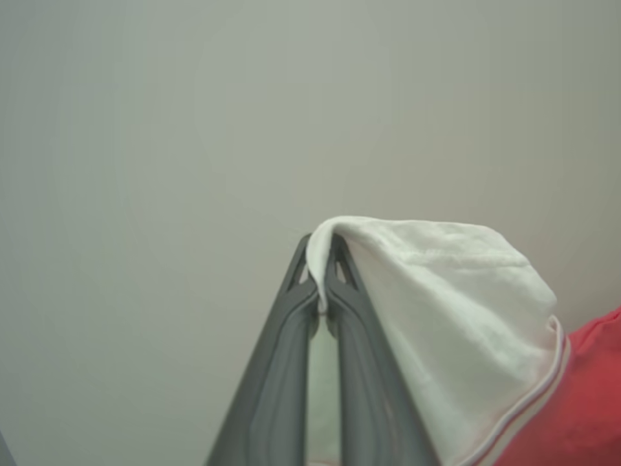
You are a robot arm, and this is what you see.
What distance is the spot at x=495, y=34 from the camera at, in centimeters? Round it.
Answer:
33 centimeters, roughly.
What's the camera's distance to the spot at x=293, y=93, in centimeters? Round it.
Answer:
It's roughly 34 centimeters from the lens.
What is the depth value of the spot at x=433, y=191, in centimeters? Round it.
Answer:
The camera is 36 centimeters from the spot at x=433, y=191.
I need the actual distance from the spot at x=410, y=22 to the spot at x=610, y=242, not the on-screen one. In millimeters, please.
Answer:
Estimated: 347 millimeters.
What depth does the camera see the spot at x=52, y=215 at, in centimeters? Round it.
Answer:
Close to 35 centimeters.
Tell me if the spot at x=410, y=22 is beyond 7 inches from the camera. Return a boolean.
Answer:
True
